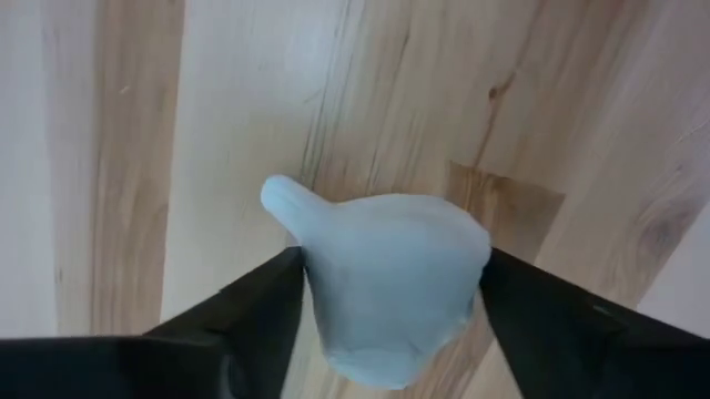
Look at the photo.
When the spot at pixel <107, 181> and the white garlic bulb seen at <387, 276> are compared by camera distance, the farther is the spot at pixel <107, 181>.
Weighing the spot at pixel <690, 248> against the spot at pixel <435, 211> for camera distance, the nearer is the spot at pixel <435, 211>.
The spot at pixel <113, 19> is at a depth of 110 mm.
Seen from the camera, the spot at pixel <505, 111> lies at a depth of 112 mm.
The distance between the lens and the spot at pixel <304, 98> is 115 mm.
